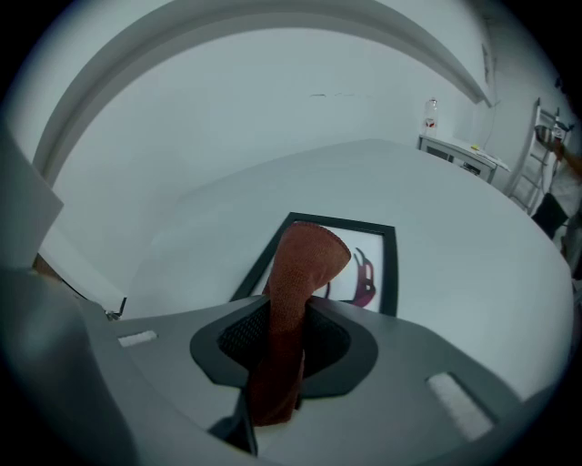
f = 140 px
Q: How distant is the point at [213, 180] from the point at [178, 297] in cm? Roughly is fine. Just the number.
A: 54
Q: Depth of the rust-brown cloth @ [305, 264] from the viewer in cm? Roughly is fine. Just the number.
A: 10
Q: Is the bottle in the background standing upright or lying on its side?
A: It is standing upright.
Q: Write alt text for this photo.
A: A gripper holds a reddish-brown cloth above a white surface where a black-framed picture lies.
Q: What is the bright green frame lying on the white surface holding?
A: The frame is black, not green.
